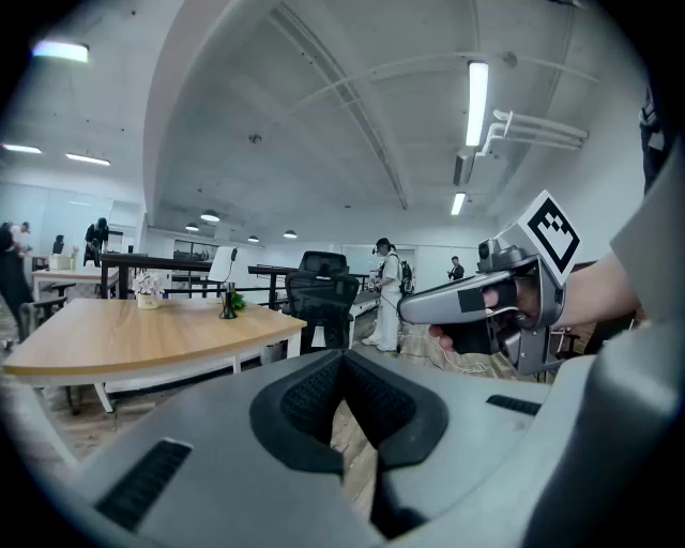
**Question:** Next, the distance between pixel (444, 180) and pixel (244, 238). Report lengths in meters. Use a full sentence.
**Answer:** The distance of pixel (444, 180) from pixel (244, 238) is about 8.45 m.

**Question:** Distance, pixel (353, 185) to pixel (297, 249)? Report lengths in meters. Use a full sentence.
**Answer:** distance from pixel (353, 185) to pixel (297, 249) is roughly 3.63 m

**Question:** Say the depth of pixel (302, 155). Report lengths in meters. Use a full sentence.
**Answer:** Pixel (302, 155) has a depth from the camera of 3.35 m.

